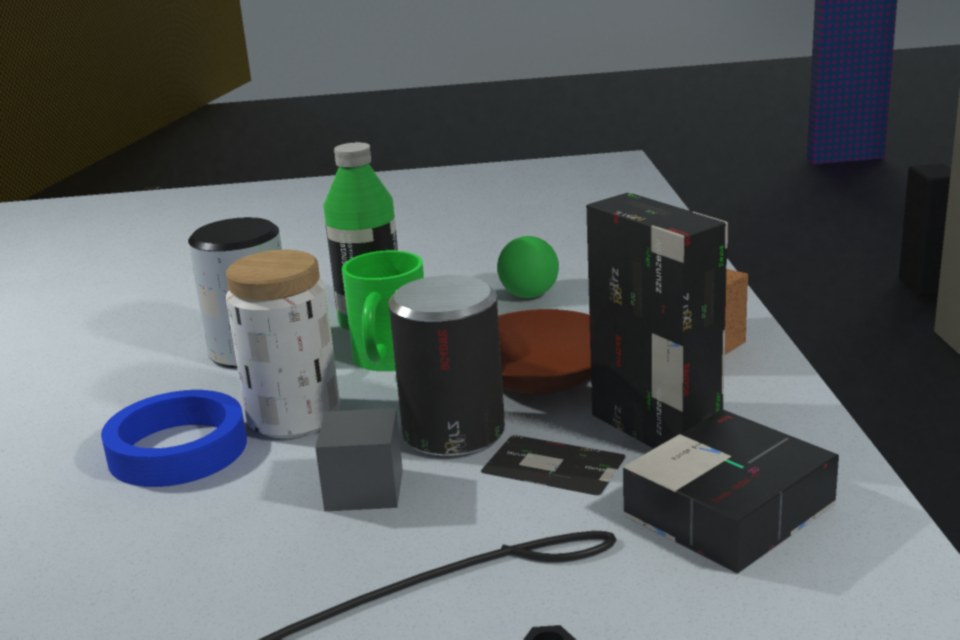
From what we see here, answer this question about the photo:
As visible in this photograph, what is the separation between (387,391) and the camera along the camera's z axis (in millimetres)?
882

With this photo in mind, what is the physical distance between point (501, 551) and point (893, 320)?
209.2cm

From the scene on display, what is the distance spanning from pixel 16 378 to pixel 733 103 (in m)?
3.948

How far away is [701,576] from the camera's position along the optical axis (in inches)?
25.32

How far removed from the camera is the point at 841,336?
2486 mm

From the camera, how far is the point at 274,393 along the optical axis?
802 mm

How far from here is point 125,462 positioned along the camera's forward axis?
77.1cm

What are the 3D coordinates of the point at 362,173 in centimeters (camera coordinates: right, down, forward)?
(-9.9, -12.4, 95.2)

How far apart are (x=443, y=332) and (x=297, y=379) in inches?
4.96

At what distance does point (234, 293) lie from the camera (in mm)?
786

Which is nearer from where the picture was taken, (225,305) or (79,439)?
(79,439)

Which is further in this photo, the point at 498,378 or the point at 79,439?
the point at 79,439

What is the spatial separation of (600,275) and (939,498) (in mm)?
1354

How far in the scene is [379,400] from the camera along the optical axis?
86.9 cm

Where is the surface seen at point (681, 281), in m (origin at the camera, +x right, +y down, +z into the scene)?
(0.125, -0.024, 0.703)

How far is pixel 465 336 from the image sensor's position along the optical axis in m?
0.745

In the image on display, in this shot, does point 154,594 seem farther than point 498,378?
No

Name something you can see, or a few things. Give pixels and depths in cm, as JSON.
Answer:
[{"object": "cube", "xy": [359, 459], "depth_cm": 71.5}, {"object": "card", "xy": [554, 464], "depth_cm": 76.4}]
